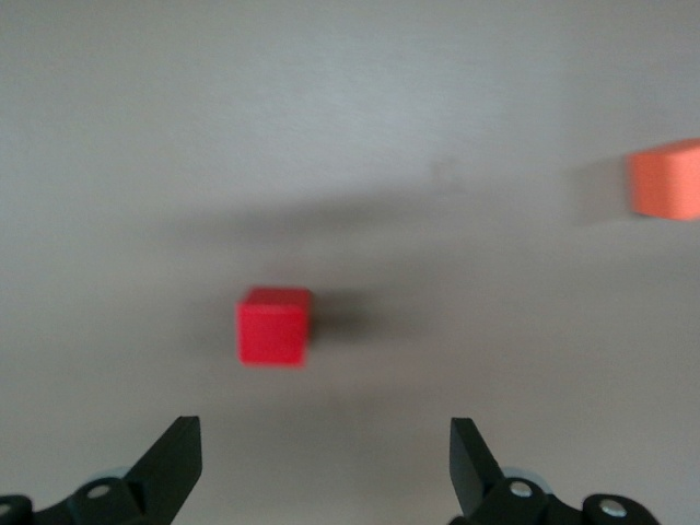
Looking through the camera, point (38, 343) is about fourteen inches away.
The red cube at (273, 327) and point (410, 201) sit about six inches from each other.
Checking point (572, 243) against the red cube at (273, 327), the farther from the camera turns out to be point (572, 243).
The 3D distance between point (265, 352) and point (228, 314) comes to three inches.
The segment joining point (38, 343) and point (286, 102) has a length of twelve inches.
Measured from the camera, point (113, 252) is fourteen inches away.
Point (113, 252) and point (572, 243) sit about fifteen inches from each other.
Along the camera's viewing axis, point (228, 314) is fourteen inches out.
